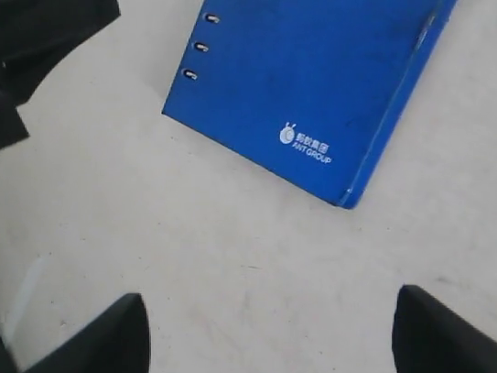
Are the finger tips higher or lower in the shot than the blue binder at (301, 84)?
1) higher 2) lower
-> 2) lower
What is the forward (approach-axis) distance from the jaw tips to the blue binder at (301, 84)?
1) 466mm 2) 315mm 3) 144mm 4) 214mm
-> 3) 144mm
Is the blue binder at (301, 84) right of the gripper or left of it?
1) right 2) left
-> 1) right
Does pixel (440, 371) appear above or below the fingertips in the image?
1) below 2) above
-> 1) below
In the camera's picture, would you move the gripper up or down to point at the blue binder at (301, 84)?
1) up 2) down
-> 1) up
